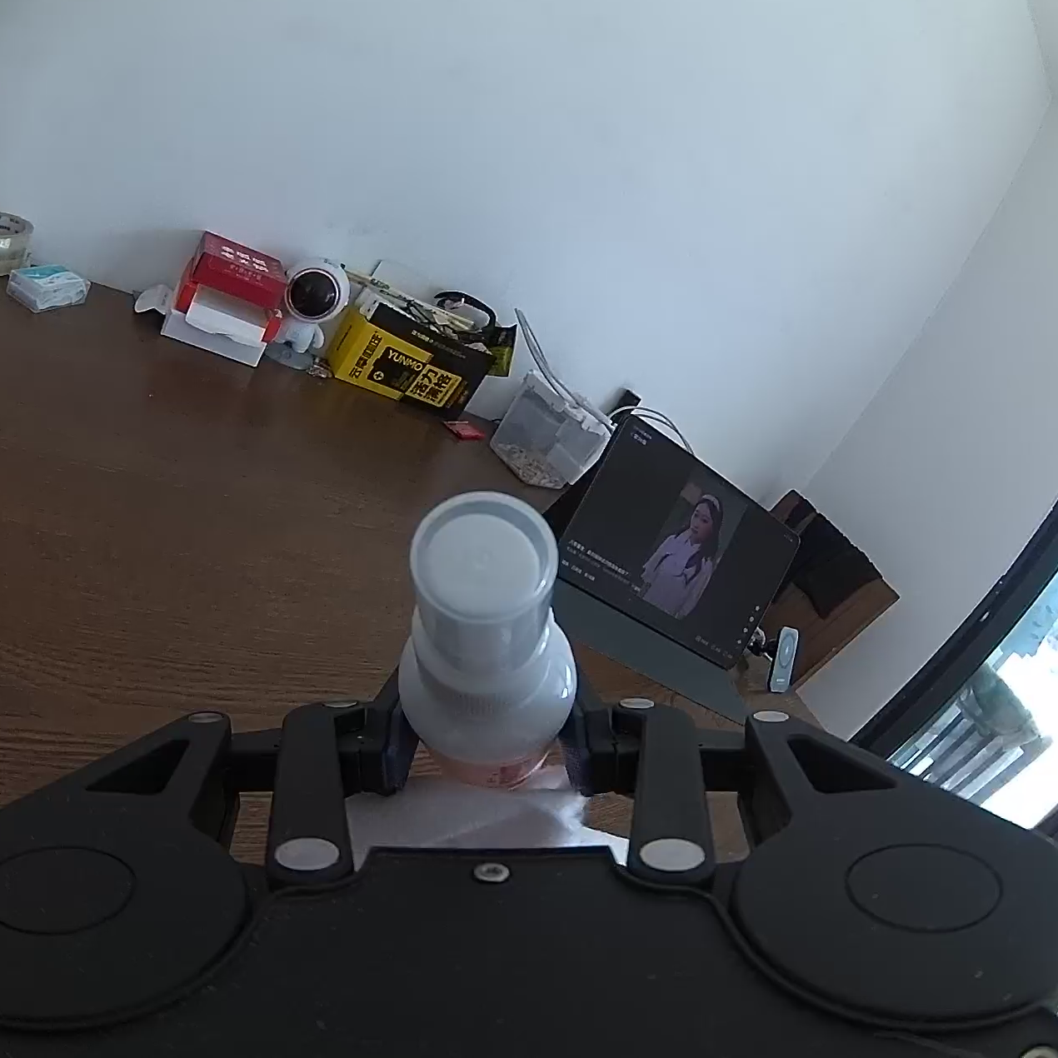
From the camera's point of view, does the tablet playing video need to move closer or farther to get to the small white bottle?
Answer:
closer
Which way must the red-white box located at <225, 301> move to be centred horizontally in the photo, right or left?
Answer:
right
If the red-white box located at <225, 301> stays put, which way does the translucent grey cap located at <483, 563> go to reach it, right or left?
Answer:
left
